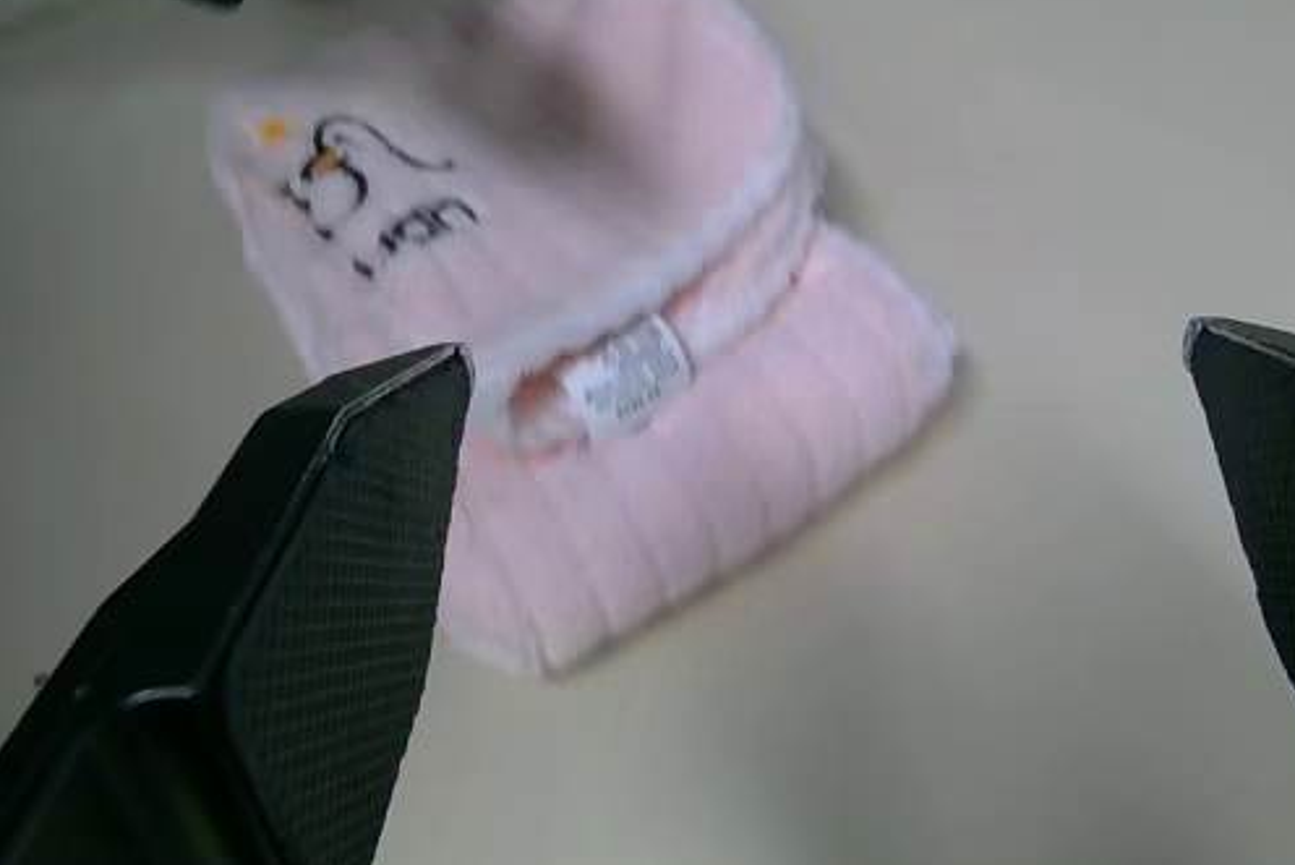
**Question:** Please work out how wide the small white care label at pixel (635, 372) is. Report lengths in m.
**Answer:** 0.019 m.

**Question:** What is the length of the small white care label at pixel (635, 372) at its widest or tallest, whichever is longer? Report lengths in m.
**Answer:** 0.028 m.

